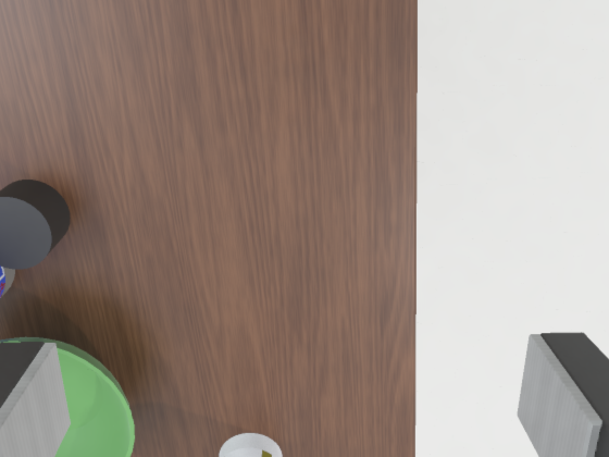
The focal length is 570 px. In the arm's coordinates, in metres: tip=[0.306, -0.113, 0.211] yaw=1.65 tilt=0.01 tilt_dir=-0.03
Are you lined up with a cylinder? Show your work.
Cylinder: pixel (20, 224)
Where the gripper would land: (290, 117)
Offset right in the image ≈ -0.164 m
Offset up in the image ≈ -0.055 m
Image right, in the arm's axes = (cos(yaw), sin(yaw)) = (cos(1.65), sin(1.65)) = (-0.079, 0.997)
Image up, in the arm's axes = (-sin(yaw), cos(yaw)) = (-0.997, -0.079)
Move = offset right × image right + offset up × image up = -0.164 × (-0.079, 0.997) + (-0.055) × (-0.997, -0.079) = (0.068, -0.159) m
Target = tip + move = (0.306, -0.113) + (0.068, -0.159) = (0.374, -0.272) m
Distance to move = √(0.068² + (-0.159)²) = 0.173 m
Lined up (within 0.02 m)? 0.173 ≥ 0.02, so no
